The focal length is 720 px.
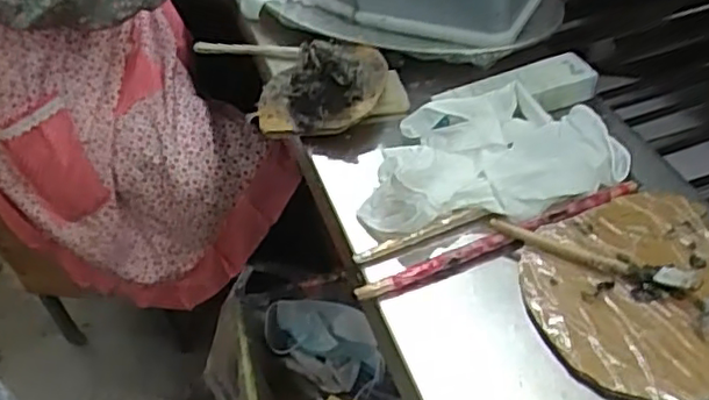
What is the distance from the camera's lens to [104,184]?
94.5cm

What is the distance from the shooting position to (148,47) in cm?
103.9

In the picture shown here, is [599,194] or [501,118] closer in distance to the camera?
[599,194]

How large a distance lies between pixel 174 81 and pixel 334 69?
49.9 cm

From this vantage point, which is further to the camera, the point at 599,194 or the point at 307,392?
the point at 307,392

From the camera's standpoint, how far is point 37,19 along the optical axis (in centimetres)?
83.8

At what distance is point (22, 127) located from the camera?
926 millimetres

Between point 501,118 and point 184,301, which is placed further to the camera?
point 184,301

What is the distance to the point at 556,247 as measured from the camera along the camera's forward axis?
46.6cm

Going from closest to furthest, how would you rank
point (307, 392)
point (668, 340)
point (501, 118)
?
point (668, 340), point (501, 118), point (307, 392)

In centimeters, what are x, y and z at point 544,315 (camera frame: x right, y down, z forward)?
(11.4, 7.0, 43.1)

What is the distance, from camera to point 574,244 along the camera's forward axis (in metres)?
0.467

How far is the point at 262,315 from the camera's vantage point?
0.925m

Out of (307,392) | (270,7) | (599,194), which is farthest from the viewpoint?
(307,392)

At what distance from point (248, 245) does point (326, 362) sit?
0.204 metres

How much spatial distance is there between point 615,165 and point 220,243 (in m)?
0.628

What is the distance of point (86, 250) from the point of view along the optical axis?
1.036 metres

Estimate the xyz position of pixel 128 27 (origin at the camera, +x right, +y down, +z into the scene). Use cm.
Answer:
(-32.3, -24.7, 102.4)

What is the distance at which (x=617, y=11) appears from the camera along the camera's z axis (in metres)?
0.845

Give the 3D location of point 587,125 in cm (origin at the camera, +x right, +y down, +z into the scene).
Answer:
(17.8, -5.7, 54.6)

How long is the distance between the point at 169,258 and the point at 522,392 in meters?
0.752

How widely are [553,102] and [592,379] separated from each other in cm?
26.8

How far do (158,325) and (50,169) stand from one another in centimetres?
48.6
